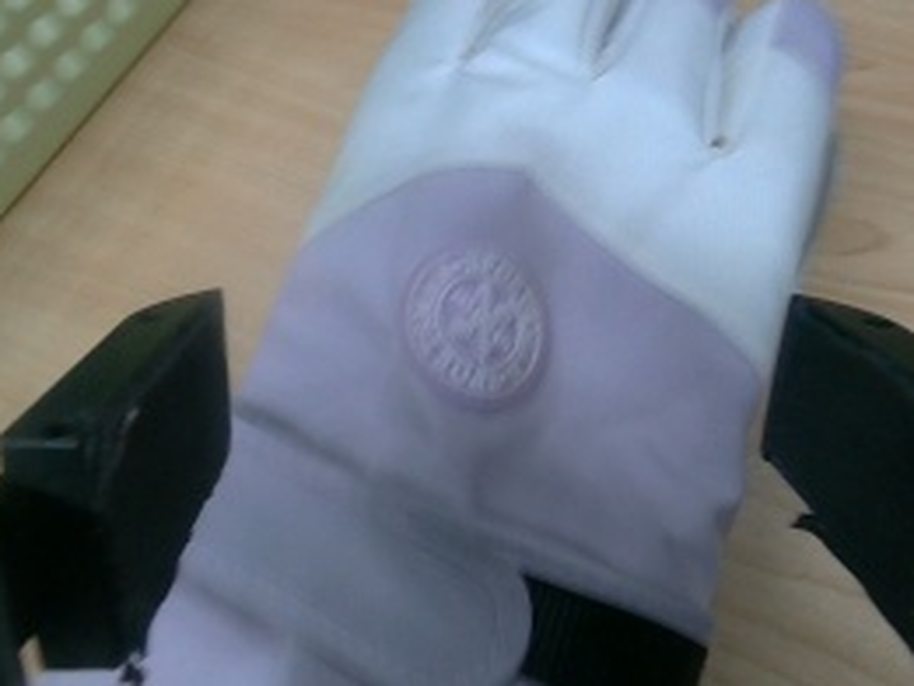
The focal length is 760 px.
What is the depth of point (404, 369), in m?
0.135
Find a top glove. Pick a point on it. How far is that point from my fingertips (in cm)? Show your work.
Where the fingertips would meet: at (482, 351), depth ≈ 11.2 cm
Top glove: at (523, 348), depth ≈ 13.4 cm
Ahead = object depth − fingertip depth = 13.4 − 11.2 = 2.2 cm
Right of the fingertips ≈ 0.9 cm
Down from the fingertips ≈ 0.1 cm
Total distance = √(ahead² + right² + down²) = √(2.2² + 0.9² + 0.1²) = 2.4 cm
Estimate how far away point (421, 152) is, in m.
0.157
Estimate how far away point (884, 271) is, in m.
0.204
